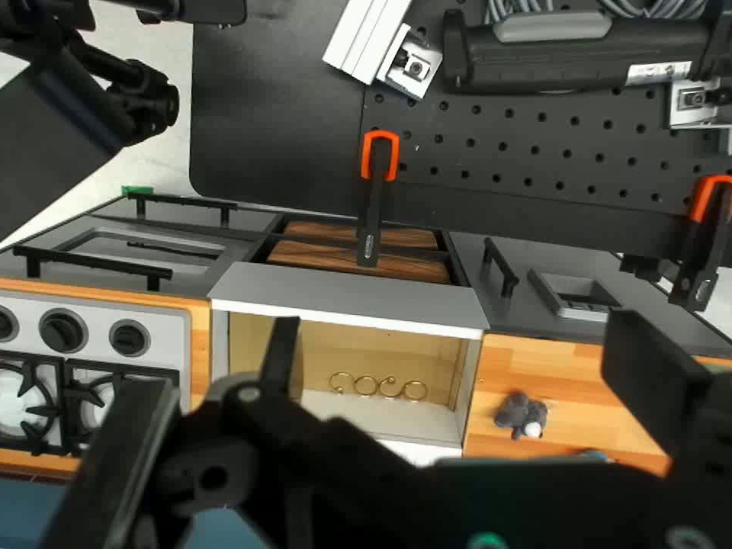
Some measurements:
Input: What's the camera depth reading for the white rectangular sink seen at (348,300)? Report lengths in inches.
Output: 29
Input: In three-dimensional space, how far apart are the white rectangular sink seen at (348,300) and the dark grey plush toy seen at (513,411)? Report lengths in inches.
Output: 10
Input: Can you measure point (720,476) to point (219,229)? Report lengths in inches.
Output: 40
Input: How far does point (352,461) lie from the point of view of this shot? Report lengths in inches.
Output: 3
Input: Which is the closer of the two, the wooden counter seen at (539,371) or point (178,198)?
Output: wooden counter seen at (539,371)
